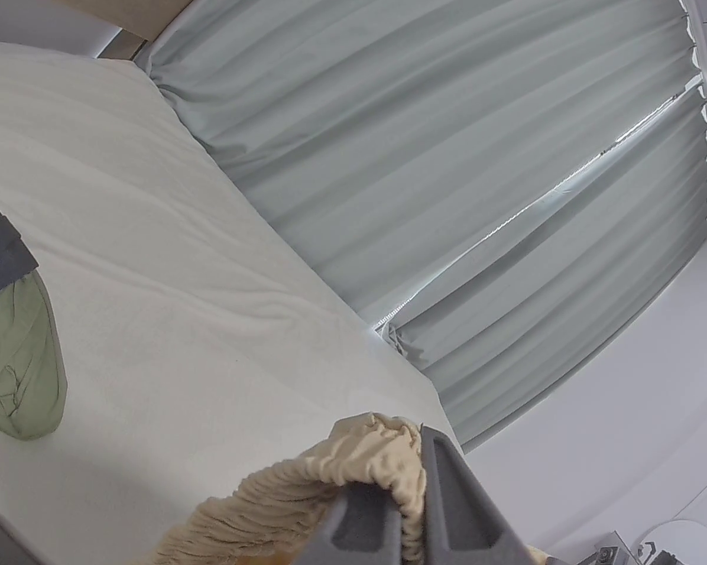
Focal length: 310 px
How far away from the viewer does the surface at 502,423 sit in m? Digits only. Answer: 1.90
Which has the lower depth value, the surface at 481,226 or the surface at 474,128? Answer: surface at 474,128
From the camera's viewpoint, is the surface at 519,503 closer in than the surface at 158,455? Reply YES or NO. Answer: NO
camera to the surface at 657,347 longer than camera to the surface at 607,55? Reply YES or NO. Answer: YES
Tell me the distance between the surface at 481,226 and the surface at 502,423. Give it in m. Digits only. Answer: 1.50
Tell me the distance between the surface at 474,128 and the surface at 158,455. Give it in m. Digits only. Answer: 1.28
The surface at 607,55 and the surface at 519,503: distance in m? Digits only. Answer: 2.65
